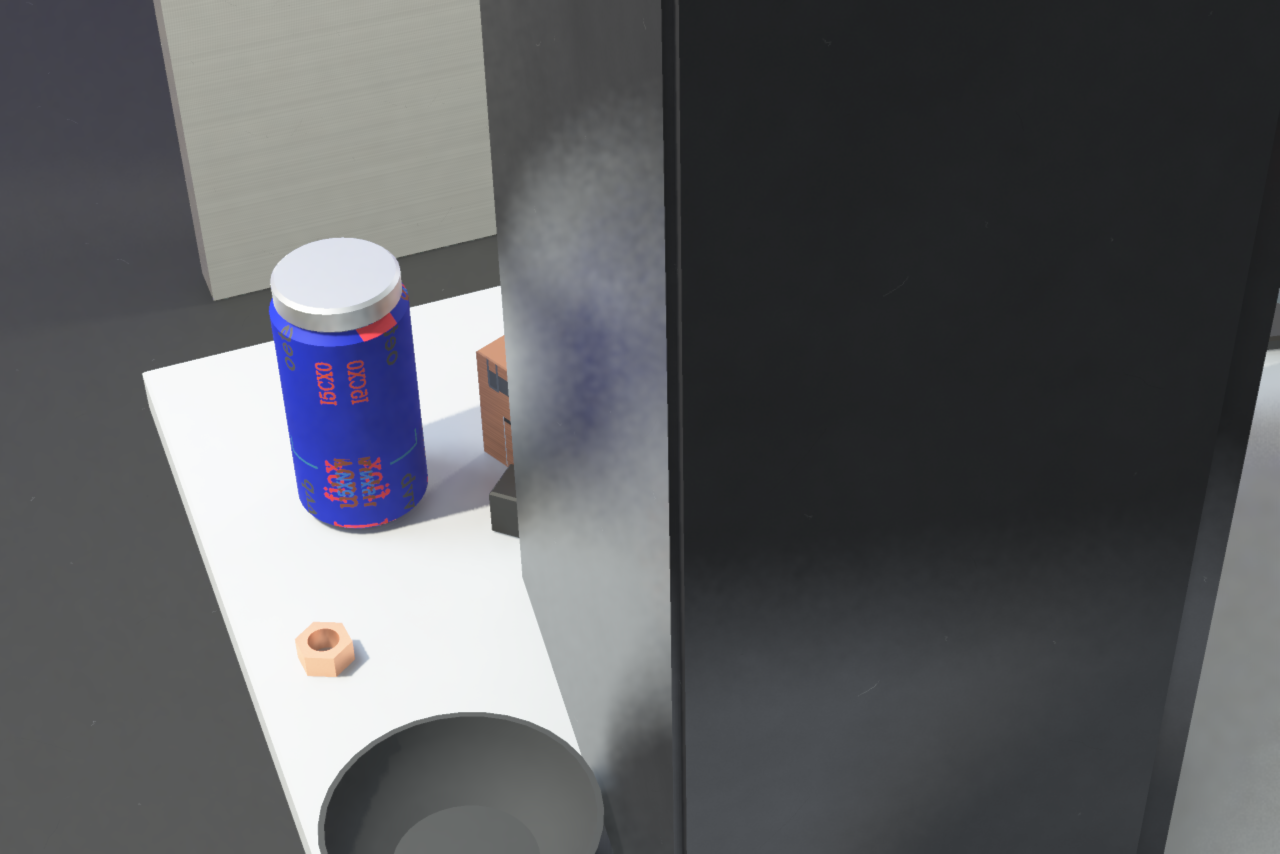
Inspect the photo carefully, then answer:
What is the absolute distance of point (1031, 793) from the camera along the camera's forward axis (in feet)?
2.913

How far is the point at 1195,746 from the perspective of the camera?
1.065m

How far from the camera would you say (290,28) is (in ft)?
8.283

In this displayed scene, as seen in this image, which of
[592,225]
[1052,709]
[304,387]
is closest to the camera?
[592,225]

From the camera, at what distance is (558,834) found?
101.7cm

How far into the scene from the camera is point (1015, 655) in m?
0.832

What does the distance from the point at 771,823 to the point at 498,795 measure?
219mm

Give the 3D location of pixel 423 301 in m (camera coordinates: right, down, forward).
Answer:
(-0.266, -0.154, 2.706)

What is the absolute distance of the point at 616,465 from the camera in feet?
2.717

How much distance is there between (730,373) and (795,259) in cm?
4.6

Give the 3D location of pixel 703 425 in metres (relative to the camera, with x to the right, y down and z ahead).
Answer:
(0.021, 0.000, 0.718)

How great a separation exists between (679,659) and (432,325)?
58.0 centimetres

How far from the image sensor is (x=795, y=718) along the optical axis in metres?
0.821

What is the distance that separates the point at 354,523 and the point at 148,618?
116.7 cm

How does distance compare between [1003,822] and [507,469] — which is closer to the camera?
[1003,822]

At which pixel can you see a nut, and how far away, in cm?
[324,639], 112.4 cm

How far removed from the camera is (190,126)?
8.375ft

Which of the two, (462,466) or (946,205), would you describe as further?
(462,466)
